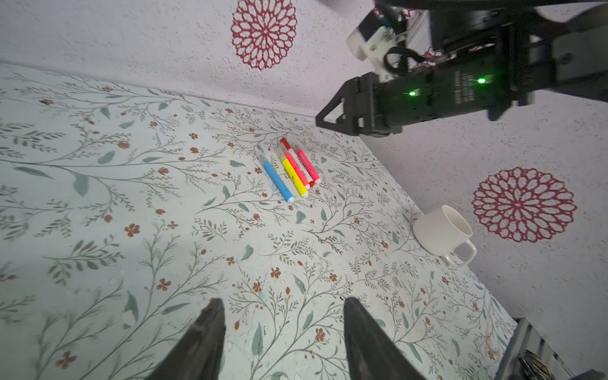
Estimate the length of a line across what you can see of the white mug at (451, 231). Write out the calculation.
True span ≈ 11.4 cm
Edges: (430, 253), (464, 219)
Span in pixels = sqrt((464 - 430)^2 + (253 - 219)^2) = 48 px
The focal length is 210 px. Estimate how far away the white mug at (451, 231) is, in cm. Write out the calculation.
Distance from the camera = focal length * true span / span in pixels = 210 * 11.4 / 48 = 49.9 cm
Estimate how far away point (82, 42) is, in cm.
39.5
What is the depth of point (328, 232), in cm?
41.8
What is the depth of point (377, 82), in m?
0.267
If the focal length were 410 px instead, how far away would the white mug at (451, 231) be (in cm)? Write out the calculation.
Distance from the camera = focal length * true span / span in pixels = 410 * 11.4 / 48 = 97.4 cm
